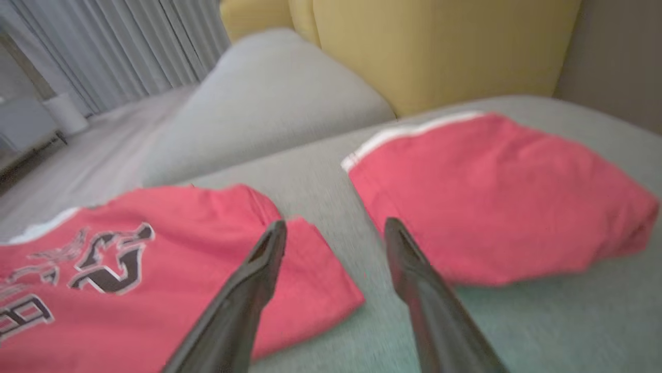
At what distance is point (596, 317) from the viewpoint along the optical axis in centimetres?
12.6

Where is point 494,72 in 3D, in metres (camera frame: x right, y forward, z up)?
(0.280, 0.429, 0.232)

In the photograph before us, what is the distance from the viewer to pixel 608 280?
13.7 cm

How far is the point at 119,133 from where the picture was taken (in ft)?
6.838

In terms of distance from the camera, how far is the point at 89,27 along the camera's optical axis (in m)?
2.535

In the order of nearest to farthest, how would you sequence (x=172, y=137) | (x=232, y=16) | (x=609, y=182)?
(x=609, y=182) → (x=172, y=137) → (x=232, y=16)

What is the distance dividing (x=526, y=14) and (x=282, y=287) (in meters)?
0.539

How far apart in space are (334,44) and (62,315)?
3.541 feet

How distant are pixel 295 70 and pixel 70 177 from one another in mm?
1773

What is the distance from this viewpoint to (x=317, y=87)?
0.586 meters

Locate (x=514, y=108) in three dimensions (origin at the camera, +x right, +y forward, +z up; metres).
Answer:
(0.248, 0.337, 0.134)

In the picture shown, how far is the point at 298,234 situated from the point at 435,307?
0.121m

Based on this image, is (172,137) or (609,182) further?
(172,137)

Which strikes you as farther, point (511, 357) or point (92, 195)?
point (92, 195)

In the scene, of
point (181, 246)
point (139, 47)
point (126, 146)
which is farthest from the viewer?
point (139, 47)

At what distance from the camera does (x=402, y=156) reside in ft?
0.678

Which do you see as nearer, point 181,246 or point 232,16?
point 181,246

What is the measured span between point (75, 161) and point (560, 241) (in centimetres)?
261.3

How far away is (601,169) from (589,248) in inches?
2.69

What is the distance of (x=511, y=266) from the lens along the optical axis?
13.1cm

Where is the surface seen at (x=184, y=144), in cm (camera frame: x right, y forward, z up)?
(-29.8, 51.7, 12.9)

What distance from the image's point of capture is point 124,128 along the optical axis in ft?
7.149

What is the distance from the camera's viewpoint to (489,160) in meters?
0.183
